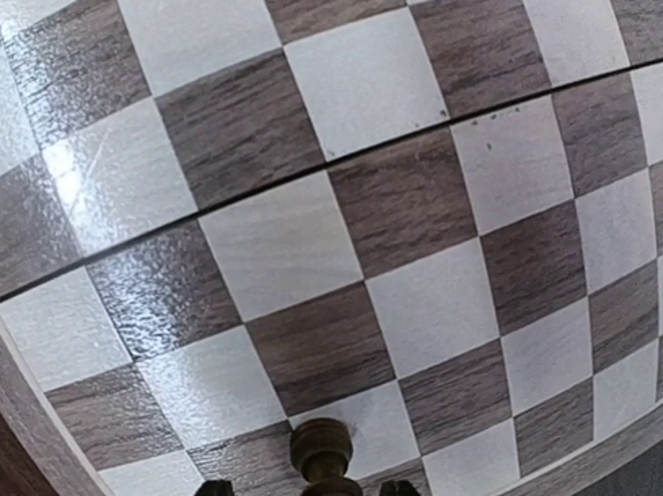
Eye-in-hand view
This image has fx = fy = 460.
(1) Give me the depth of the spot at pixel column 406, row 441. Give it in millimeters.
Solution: About 122 millimeters.
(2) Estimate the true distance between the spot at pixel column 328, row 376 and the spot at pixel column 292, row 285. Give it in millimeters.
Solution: About 26 millimeters.
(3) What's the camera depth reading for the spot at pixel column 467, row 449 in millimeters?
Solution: About 127 millimeters.
